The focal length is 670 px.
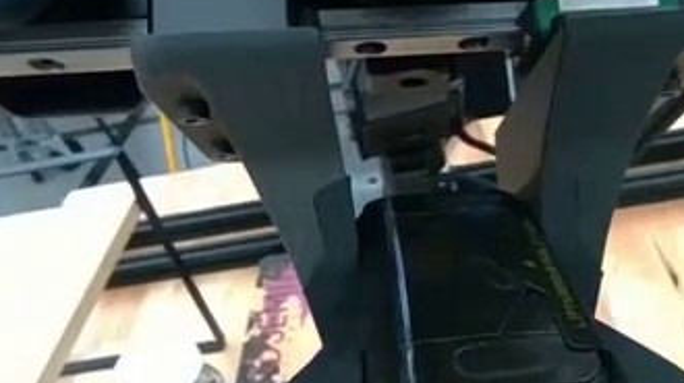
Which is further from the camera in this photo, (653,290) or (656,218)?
(656,218)

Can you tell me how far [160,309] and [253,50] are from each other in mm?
510

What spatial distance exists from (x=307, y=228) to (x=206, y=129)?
27 mm

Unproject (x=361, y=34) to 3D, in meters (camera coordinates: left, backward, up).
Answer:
(-0.004, -0.123, 0.028)

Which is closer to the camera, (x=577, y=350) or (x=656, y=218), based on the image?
(x=577, y=350)

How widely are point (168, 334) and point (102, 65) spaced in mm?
456

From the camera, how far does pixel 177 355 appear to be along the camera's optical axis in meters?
0.371

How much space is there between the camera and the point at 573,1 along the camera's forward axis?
115 millimetres

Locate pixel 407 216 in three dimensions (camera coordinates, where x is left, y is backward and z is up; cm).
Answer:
(-1.1, -11.1, -0.4)

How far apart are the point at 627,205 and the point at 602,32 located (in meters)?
0.473

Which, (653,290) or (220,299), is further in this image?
(220,299)

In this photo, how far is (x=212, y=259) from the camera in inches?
23.64

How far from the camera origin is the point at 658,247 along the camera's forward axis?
48.4 centimetres

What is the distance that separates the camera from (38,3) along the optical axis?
4.14 inches

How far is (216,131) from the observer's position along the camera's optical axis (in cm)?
12.3

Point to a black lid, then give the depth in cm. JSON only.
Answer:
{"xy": [486, 330], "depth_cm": 8.7}

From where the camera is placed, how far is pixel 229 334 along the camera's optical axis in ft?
1.743

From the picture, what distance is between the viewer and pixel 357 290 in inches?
4.35
